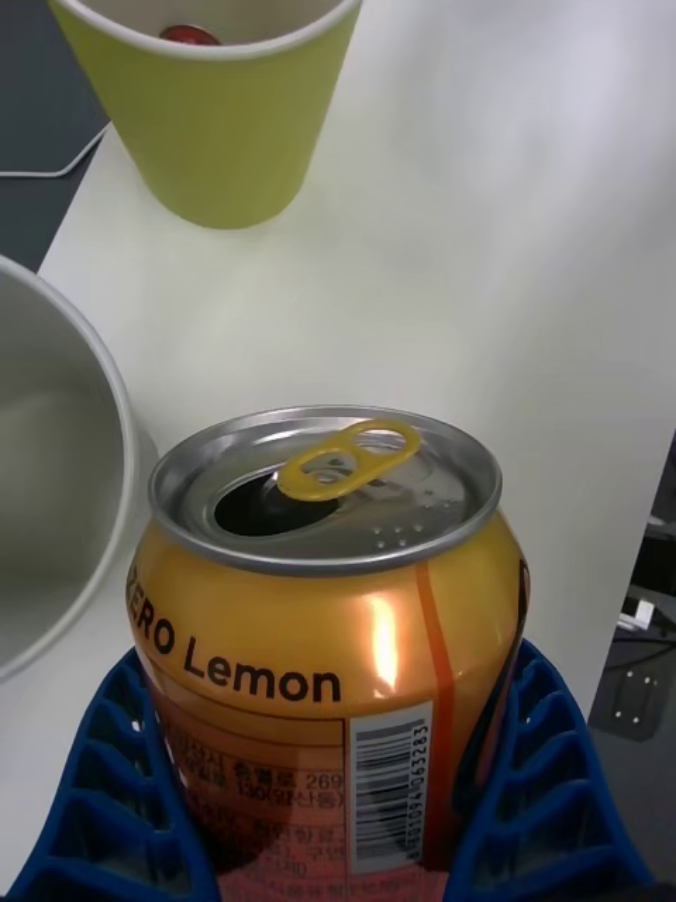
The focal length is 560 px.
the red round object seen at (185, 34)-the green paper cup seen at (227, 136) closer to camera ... green paper cup
